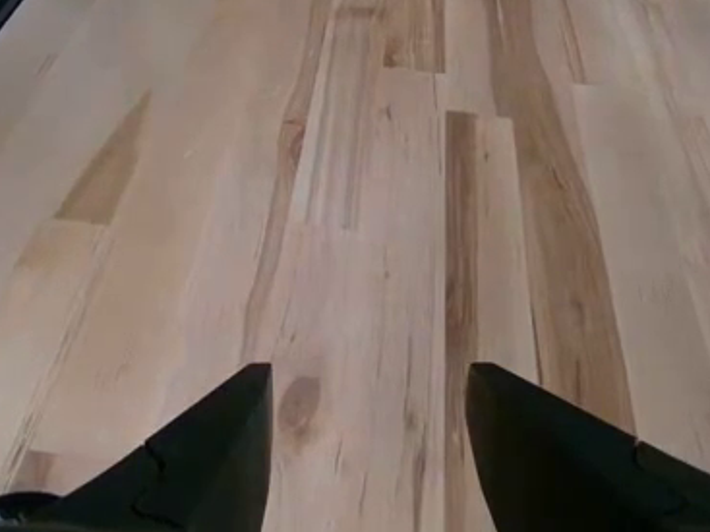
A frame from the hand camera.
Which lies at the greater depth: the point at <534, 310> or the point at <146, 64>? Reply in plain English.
Seen from the camera, of the point at <534, 310> and the point at <146, 64> the further one is the point at <146, 64>.
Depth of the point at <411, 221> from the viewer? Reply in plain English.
From where the picture was taken, the point at <411, 221> is about 356 mm away.
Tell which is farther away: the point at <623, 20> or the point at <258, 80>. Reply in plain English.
As for the point at <623, 20> and the point at <258, 80>, the farther away is the point at <623, 20>.
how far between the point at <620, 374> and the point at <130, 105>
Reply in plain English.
The vector from the point at <620, 374> to the point at <130, 105> has a length of 323 mm.
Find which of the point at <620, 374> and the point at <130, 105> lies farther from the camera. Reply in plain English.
In this photo, of the point at <620, 374> and the point at <130, 105>, the more distant one is the point at <130, 105>.
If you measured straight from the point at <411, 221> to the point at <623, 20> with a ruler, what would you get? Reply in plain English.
distance from the point at <411, 221> to the point at <623, 20> is roughly 289 mm
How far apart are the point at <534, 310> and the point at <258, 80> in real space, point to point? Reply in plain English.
Measured in 3D, the distance from the point at <534, 310> to the point at <258, 80> is 235 mm.
